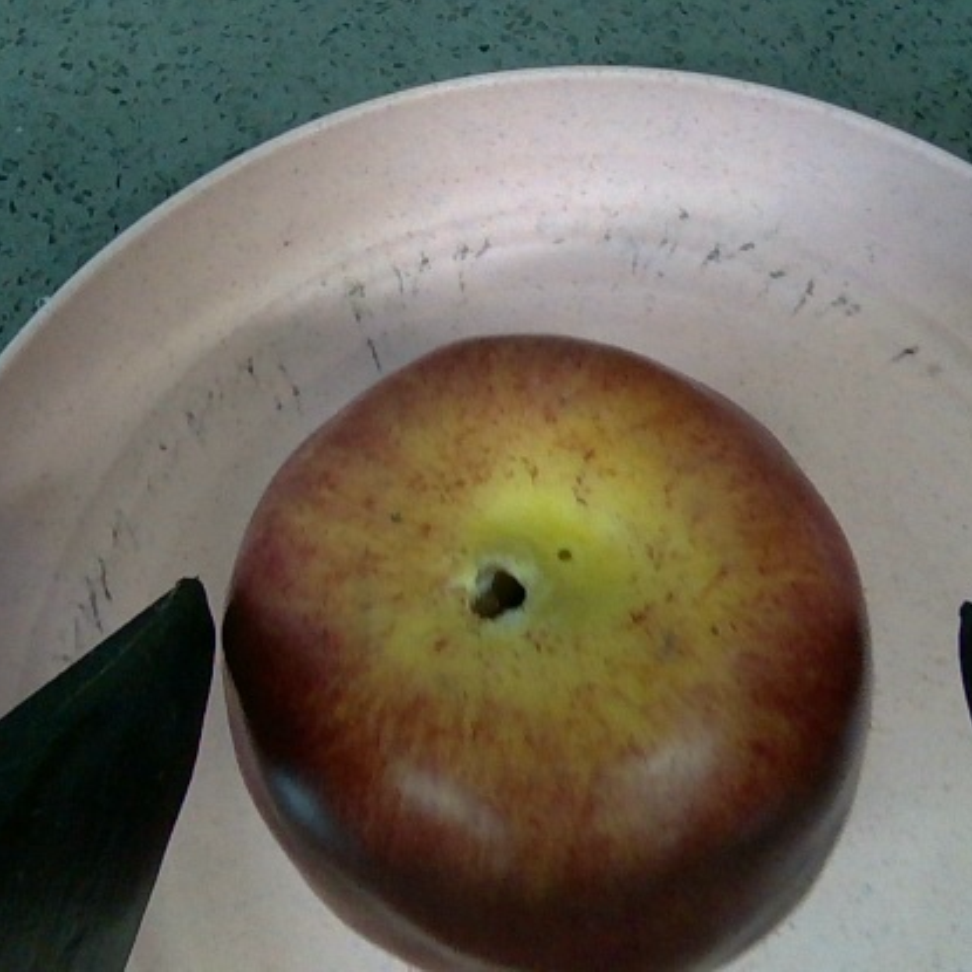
[request] Give the distance from the end effector fingertips to the apple at x=544, y=635.
[reply] That's about 1.7 cm.
